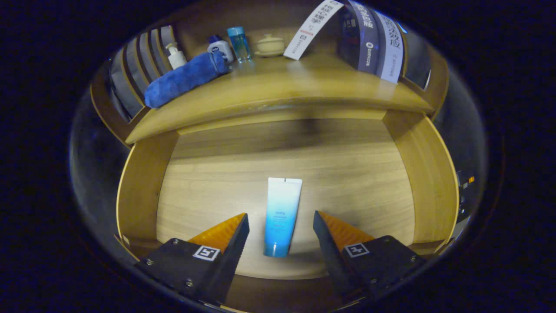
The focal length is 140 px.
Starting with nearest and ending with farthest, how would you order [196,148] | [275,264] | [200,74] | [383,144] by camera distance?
[275,264] < [200,74] < [383,144] < [196,148]

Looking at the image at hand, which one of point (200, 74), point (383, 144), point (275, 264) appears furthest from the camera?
point (383, 144)

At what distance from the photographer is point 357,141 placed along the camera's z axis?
0.806 ft

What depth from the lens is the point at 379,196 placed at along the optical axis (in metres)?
0.18

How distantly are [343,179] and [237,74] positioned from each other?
0.926ft

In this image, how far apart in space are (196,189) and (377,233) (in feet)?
1.04

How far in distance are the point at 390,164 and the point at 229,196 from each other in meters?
0.29

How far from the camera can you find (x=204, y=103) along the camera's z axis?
160 millimetres

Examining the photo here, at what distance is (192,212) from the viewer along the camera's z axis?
8.00 inches

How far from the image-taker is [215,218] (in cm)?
19.7

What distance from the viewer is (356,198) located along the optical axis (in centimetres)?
19.2

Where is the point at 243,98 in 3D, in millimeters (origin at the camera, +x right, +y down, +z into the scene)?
(-44, -85, 148)

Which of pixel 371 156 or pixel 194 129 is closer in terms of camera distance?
pixel 371 156

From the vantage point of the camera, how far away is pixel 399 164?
206 millimetres

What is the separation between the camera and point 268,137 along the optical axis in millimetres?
274

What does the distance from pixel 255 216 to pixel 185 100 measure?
0.25m

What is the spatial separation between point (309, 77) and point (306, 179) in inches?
7.08

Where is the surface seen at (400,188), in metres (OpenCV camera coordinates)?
(0.212, 0.053, 0.183)

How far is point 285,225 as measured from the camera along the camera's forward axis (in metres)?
0.16

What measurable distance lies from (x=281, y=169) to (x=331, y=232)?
0.15 m

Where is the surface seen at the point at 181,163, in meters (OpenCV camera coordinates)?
(-0.220, 0.004, 0.260)

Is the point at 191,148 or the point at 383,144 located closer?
the point at 383,144
